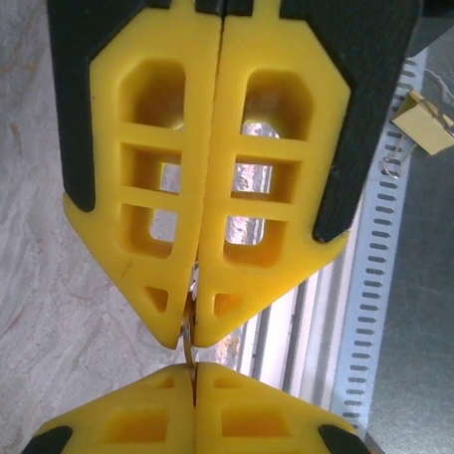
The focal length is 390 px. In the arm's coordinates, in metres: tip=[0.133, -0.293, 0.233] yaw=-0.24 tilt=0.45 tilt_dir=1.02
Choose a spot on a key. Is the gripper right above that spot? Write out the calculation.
Key: at (188, 348)
Where the gripper would land: (153, 277)
Offset right in the image ~ -0.002 m
Offset up in the image ~ 0.012 m, after correcting for the viewing angle (in raw pixels, the point is below the landing spot)
Image right, in the arm's axes = (cos(yaw), sin(yaw)) = (cos(-0.24), sin(-0.24)) = (0.971, -0.238)
Image up, in the arm's axes = (-sin(yaw), cos(yaw)) = (0.238, 0.971)
Move = offset right * image right + offset up * image up = -0.002 * (0.971, -0.238) + 0.012 * (0.238, 0.971) = (0.001, 0.012) m
Target = tip + move = (0.133, -0.293) + (0.001, 0.012) = (0.134, -0.281) m
Length of the move = sqrt(0.001**2 + 0.012**2) = 0.012 m
Lined up (within 0.02 m)? 0.012 < 0.02, so yes
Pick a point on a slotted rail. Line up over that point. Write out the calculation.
Slotted rail: at (372, 300)
Where the gripper would land: (153, 277)
Offset right in the image ~ 0.194 m
Offset up in the image ~ -0.024 m
Image right, in the arm's axes = (cos(yaw), sin(yaw)) = (cos(-0.24), sin(-0.24)) = (0.971, -0.238)
Image up, in the arm's axes = (-sin(yaw), cos(yaw)) = (0.238, 0.971)
Move = offset right * image right + offset up * image up = 0.194 * (0.971, -0.238) + (-0.024) * (0.238, 0.971) = (0.183, -0.069) m
Target = tip + move = (0.133, -0.293) + (0.183, -0.069) = (0.316, -0.362) m
Length of the move = sqrt(0.183**2 + (-0.069)**2) = 0.196 m
Lined up to begin with (within 0.02 m)? 0.196 >= 0.02, so no
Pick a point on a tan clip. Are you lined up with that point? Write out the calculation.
Tan clip: at (424, 121)
Where the gripper would land: (153, 277)
Offset right in the image ~ 0.225 m
Offset up in the image ~ 0.128 m
Image right, in the arm's axes = (cos(yaw), sin(yaw)) = (cos(-0.24), sin(-0.24)) = (0.971, -0.238)
Image up, in the arm's axes = (-sin(yaw), cos(yaw)) = (0.238, 0.971)
Move = offset right * image right + offset up * image up = 0.225 * (0.971, -0.238) + 0.128 * (0.238, 0.971) = (0.249, 0.071) m
Target = tip + move = (0.133, -0.293) + (0.249, 0.071) = (0.382, -0.222) m
Length of the move = sqrt(0.249**2 + 0.071**2) = 0.259 m
Lined up (within 0.02 m)? 0.259 >= 0.02, so no
